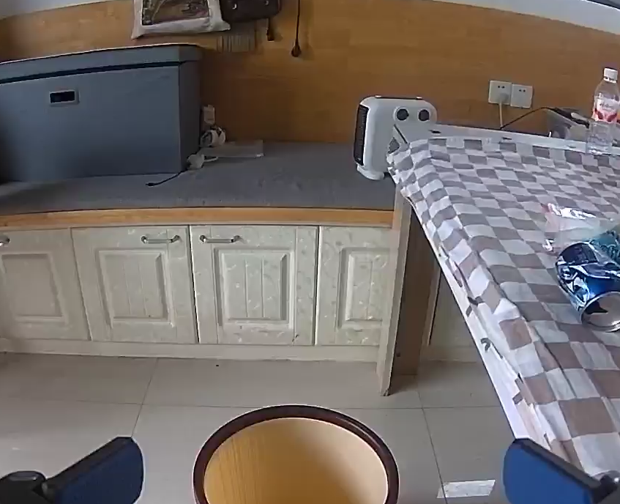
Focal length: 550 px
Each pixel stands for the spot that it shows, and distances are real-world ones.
How long would a straight line from point (340,42) to point (327,231) be?
About 74 cm
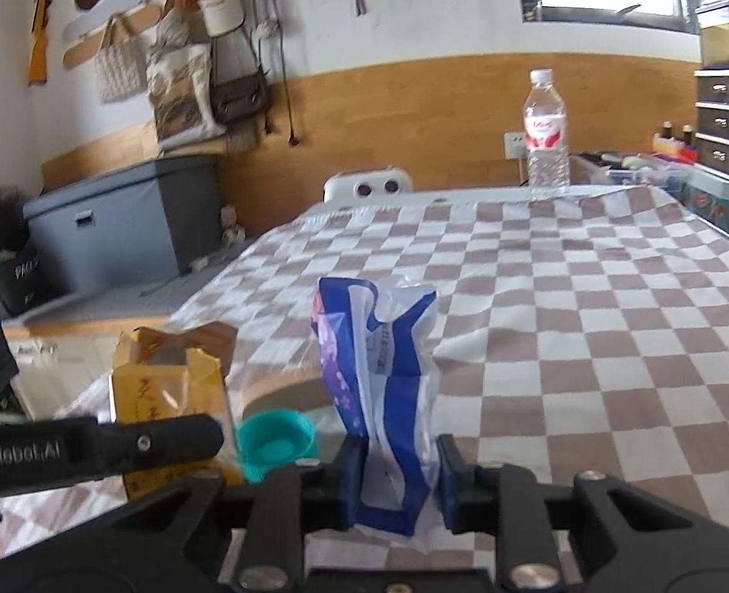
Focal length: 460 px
How long would a straight line from point (630,372) to point (440,157) be?
About 128 cm
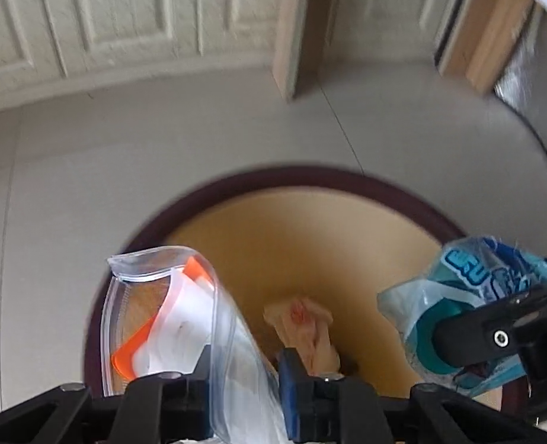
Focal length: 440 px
How long would a straight line from point (423,313) to point (377,31) be?
About 115 cm
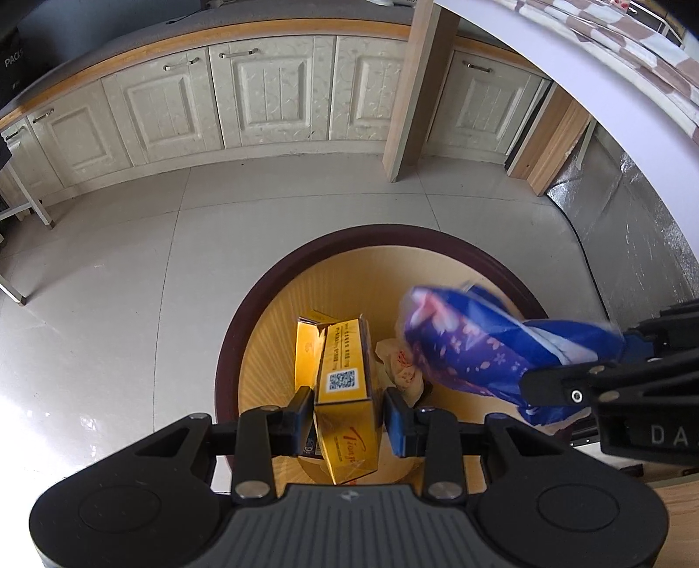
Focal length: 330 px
How long would a straight line from point (472,95) to point (181,155) be?
About 98 cm
